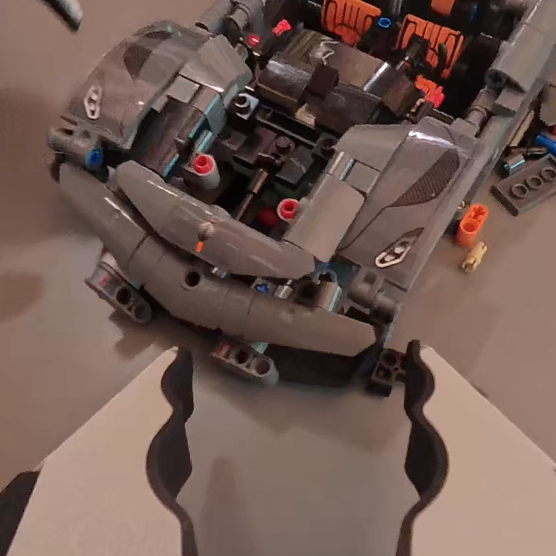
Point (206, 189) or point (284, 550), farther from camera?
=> Point (206, 189)
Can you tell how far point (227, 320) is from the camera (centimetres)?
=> 16.6 cm
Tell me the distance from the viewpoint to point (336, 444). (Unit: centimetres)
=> 16.8 cm
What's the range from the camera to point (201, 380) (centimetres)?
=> 18.2 cm
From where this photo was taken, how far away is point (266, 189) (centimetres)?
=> 18.7 cm
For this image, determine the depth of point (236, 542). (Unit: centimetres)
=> 15.0 cm
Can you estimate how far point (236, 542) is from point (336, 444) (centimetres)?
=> 4.4 cm
